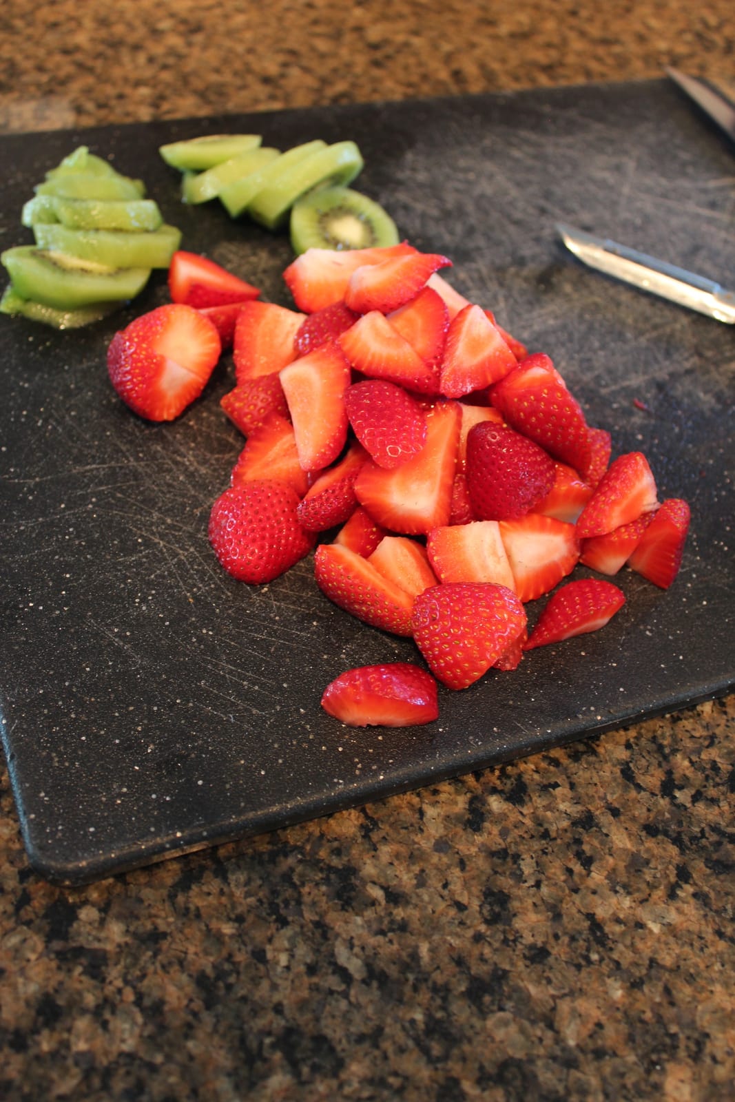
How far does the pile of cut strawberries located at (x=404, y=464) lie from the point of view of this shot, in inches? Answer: 17.3 in
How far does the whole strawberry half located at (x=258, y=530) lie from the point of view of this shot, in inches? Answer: 17.4 in
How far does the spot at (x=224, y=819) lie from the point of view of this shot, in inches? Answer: 15.5 in
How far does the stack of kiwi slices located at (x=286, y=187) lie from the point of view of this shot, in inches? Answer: 21.5 in
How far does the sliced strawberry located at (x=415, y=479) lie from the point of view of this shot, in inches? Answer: 17.4 in
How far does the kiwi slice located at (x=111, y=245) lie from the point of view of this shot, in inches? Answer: 20.5 in
